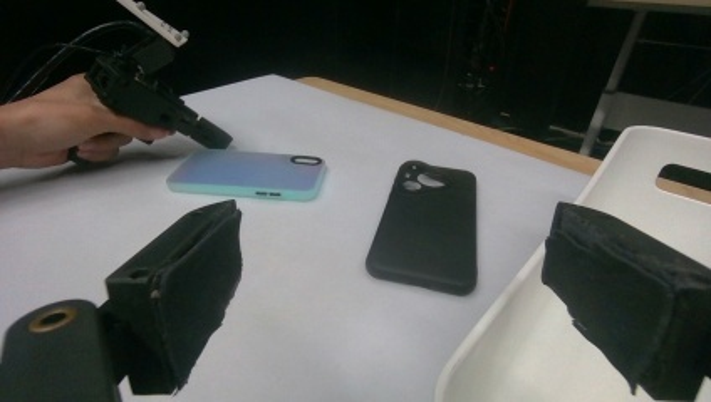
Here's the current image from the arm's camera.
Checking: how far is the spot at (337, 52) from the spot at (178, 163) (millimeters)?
1395
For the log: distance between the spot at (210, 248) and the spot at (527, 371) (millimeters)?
194
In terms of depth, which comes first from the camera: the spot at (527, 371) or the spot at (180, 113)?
spot at (527, 371)
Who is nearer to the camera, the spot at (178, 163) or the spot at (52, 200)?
spot at (52, 200)
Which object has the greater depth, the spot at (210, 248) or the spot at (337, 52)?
spot at (337, 52)
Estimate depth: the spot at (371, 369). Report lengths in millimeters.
202
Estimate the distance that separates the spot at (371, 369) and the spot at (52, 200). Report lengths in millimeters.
329
